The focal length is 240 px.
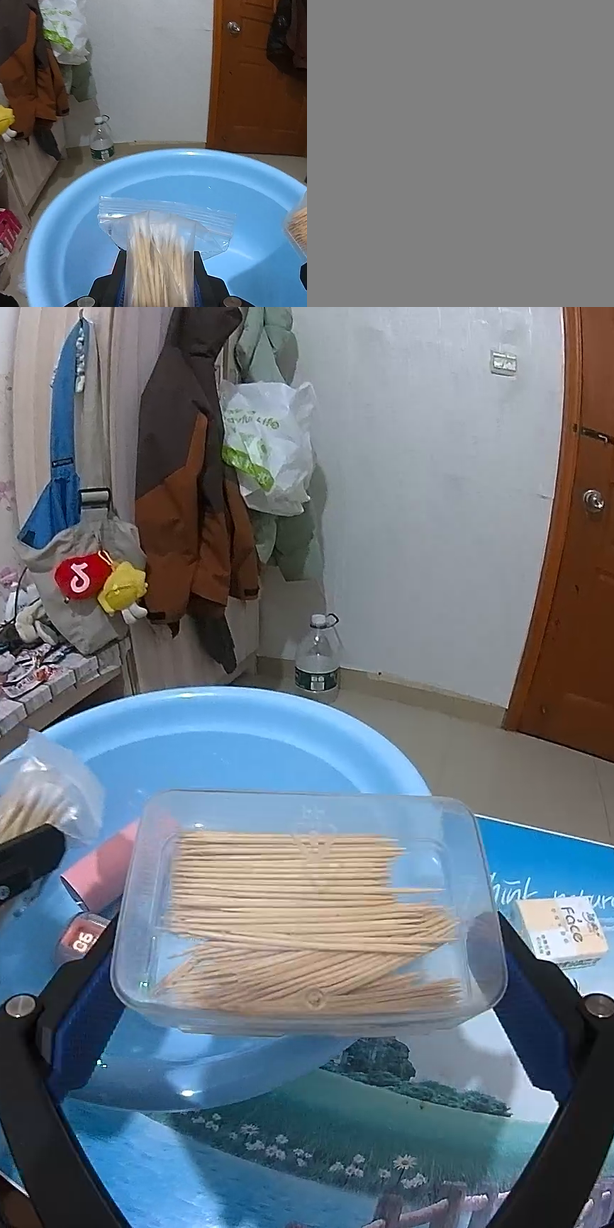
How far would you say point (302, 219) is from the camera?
0.11m

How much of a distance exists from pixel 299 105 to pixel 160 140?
42.32 inches

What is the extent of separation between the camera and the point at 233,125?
1.58m

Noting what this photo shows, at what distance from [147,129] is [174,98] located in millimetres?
285

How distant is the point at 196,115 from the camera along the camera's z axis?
1.58 metres

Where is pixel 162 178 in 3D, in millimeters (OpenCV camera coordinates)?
(10, 28, 268)

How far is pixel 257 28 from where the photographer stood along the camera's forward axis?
1.26 meters

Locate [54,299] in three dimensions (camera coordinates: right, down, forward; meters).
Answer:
(-0.064, 0.088, 0.117)

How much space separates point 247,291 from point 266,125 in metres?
1.59

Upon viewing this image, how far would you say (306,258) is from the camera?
0.10 metres

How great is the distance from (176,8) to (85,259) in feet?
4.78

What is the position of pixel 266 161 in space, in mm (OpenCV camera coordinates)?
(817, 35, 1578)

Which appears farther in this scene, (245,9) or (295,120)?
(295,120)

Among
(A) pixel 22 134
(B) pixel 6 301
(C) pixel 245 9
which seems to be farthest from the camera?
(C) pixel 245 9

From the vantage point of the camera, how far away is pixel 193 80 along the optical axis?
1.46 m

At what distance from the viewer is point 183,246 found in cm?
11.4

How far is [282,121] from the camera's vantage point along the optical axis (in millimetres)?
1540

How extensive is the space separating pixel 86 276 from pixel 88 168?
139.3cm

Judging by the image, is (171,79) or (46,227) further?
(171,79)

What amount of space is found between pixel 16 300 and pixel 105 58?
4.538 feet

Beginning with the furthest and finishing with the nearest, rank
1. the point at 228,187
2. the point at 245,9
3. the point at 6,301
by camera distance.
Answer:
the point at 245,9 → the point at 6,301 → the point at 228,187

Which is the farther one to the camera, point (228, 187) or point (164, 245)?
point (228, 187)

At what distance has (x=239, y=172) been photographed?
0.25 meters
